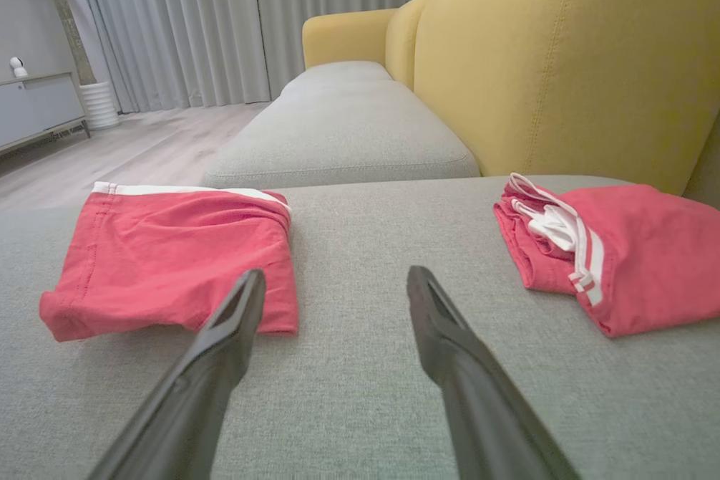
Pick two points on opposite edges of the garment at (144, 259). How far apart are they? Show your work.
Real size: about 15.1 cm
Opposite edges: (64, 262), (290, 255)
Size in pixels = sqrt((290 - 64)^2 + (262 - 255)^2) = 226 px
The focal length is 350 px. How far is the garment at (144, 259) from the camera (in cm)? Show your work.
Distance from the camera = focal length * real size / size in pixels = 350 * 15.1 / 226 = 23.4 cm
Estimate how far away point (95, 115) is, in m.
3.014
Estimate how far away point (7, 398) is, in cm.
20.4
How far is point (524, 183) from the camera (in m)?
0.320
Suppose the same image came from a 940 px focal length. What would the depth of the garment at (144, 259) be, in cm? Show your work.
Distance from the camera = focal length * real size / size in pixels = 940 * 15.1 / 226 = 62.8 cm
